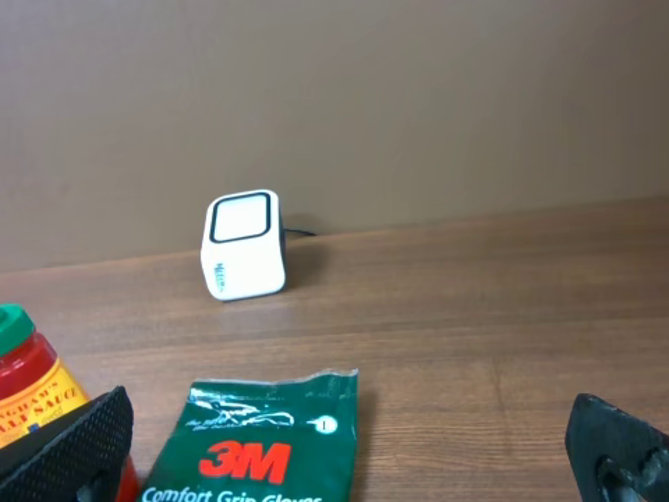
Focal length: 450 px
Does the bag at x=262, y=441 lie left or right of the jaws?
Left.
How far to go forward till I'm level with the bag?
152mm.
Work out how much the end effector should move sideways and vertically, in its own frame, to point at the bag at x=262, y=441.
60mm to the left, 175mm down.
